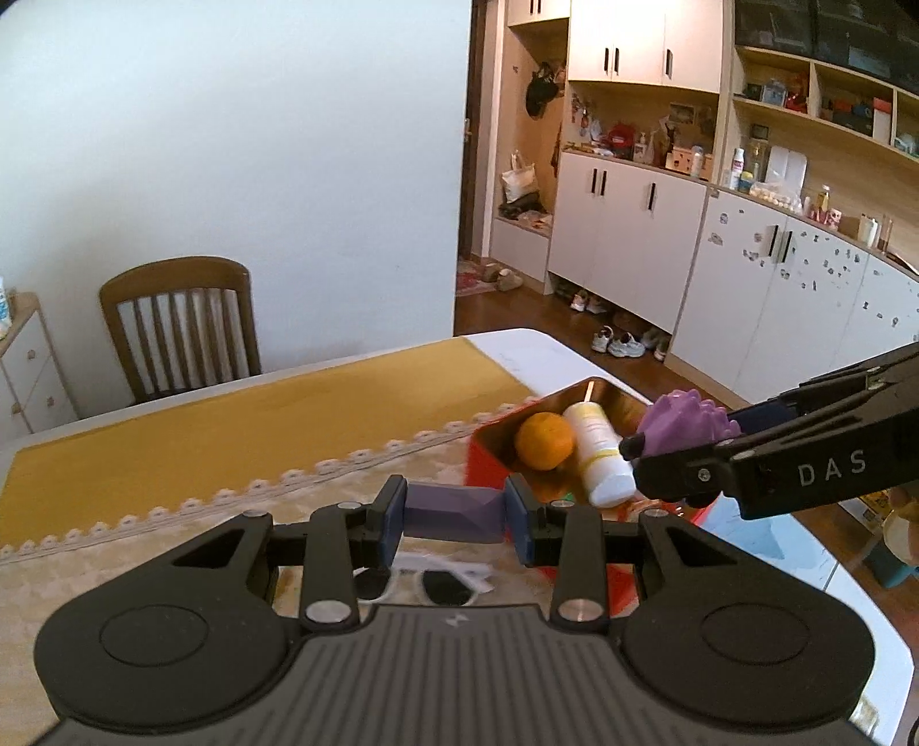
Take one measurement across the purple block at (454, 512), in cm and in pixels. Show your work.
Real size ≈ 1.9 cm
Opposite edges: (452, 541), (456, 486)
Apparent size = sqrt((456 - 452)^2 + (541 - 486)^2) = 55 px
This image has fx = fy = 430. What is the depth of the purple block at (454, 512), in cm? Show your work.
Depth = focal length * real size / apparent size = 430 * 1.9 / 55 = 14.9 cm
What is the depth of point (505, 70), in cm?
237.6
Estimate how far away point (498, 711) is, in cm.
3.7
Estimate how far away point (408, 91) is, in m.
0.989
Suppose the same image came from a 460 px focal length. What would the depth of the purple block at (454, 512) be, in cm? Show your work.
Depth = focal length * real size / apparent size = 460 * 1.9 / 55 = 15.9 cm
